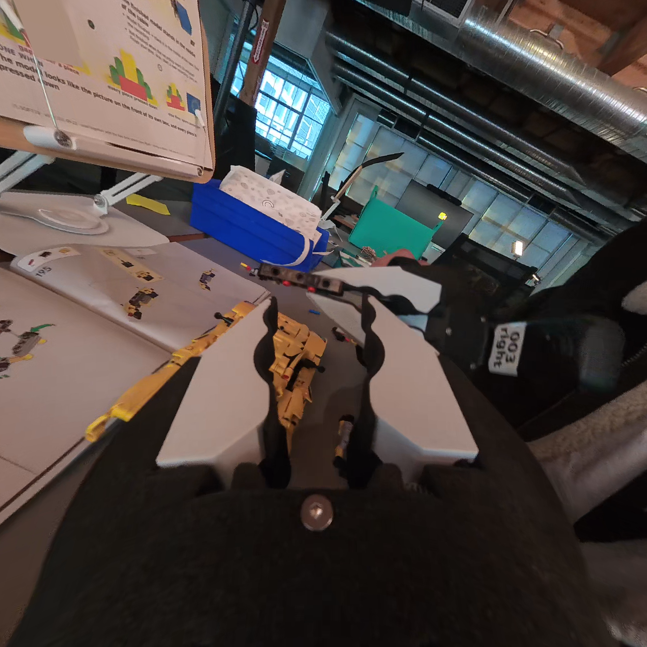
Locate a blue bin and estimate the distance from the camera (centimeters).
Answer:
(252, 227), 57.2 centimeters

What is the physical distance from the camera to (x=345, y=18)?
437.7 cm

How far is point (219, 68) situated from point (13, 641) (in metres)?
6.676

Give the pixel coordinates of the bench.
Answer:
[325,378]

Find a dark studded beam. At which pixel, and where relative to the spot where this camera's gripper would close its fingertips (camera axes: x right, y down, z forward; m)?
(299, 279), offset (-0.015, -0.012, 0.012)

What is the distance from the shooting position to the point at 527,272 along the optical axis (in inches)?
45.43

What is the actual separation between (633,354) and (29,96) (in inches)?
22.41

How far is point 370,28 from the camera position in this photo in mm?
4286

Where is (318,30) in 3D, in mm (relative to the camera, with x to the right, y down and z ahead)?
(-73, -4736, 4383)

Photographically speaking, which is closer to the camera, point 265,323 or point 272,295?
point 265,323

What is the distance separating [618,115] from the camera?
2592 millimetres

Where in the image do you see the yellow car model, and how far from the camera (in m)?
(294, 353), 0.260 m

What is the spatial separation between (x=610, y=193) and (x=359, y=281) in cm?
625.4

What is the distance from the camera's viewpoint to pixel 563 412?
0.292 meters

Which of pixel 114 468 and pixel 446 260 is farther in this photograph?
pixel 446 260

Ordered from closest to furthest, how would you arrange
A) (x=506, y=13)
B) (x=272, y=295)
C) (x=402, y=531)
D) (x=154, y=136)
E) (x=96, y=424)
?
1. (x=402, y=531)
2. (x=96, y=424)
3. (x=154, y=136)
4. (x=272, y=295)
5. (x=506, y=13)

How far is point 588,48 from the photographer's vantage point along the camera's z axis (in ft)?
9.366

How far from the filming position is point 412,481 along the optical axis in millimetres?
66

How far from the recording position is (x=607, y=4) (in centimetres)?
257.0

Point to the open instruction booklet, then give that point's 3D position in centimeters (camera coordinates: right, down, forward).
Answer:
(87,353), at (-18.9, 2.4, 21.8)

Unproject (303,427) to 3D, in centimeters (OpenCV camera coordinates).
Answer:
(-2.1, 10.7, 27.9)

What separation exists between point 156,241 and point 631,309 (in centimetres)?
61.7
